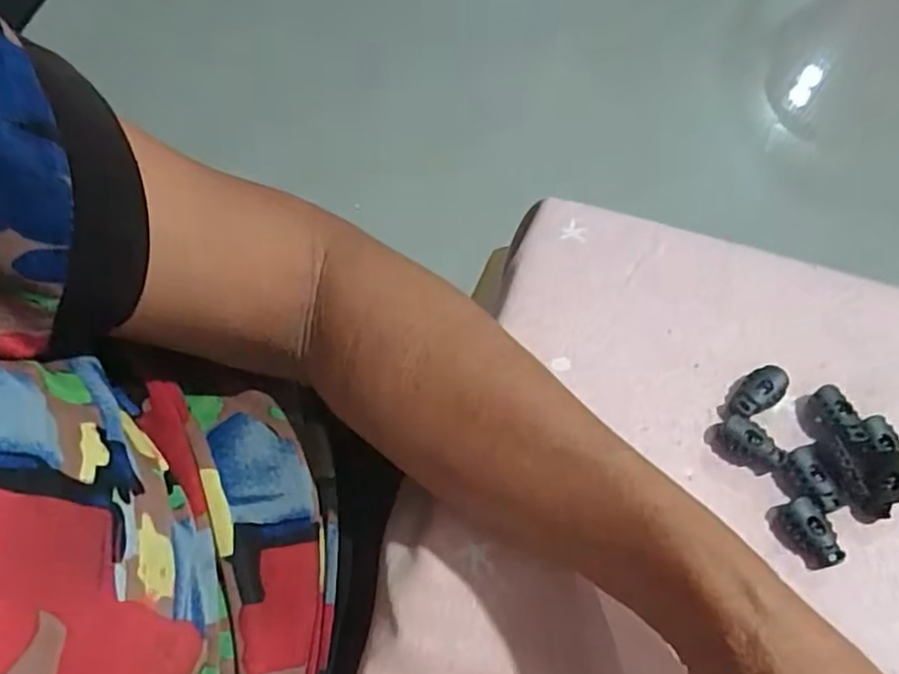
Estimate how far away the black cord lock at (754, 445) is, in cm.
28.3
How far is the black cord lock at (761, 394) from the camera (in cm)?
29.2
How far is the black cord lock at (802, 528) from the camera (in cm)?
26.8
